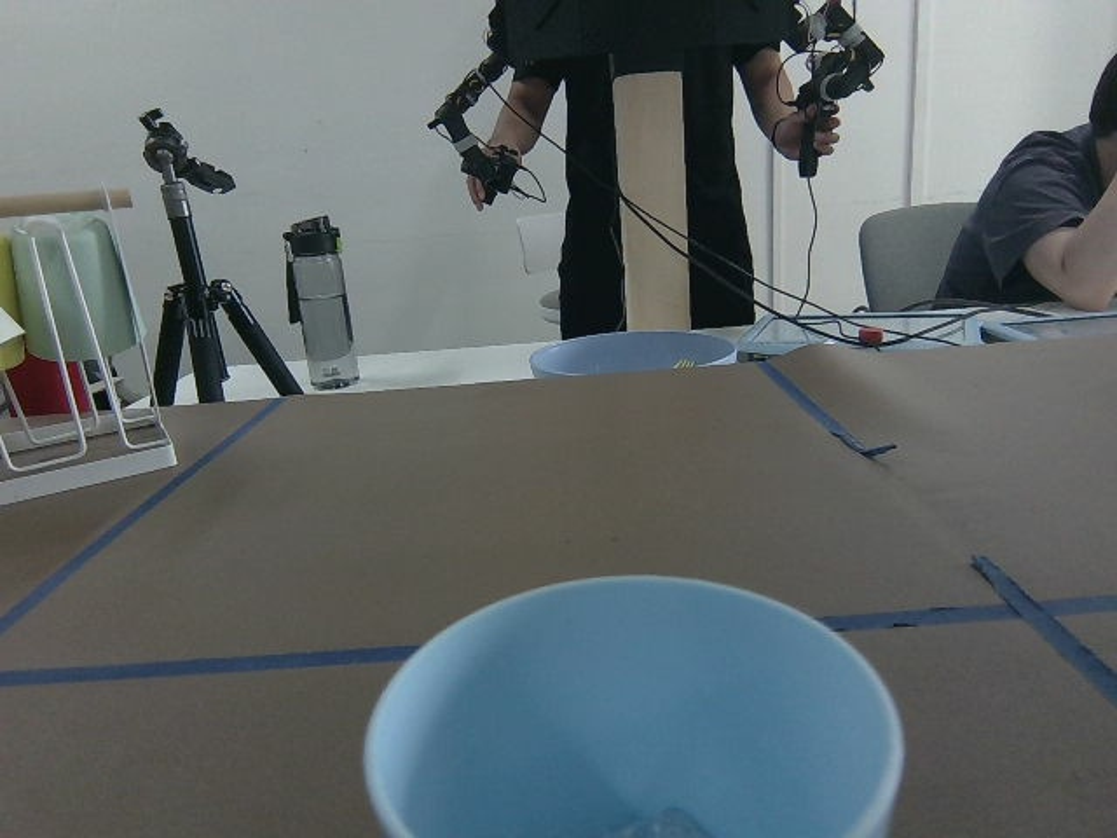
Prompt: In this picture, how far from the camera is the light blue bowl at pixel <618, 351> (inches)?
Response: approximately 33.7 inches

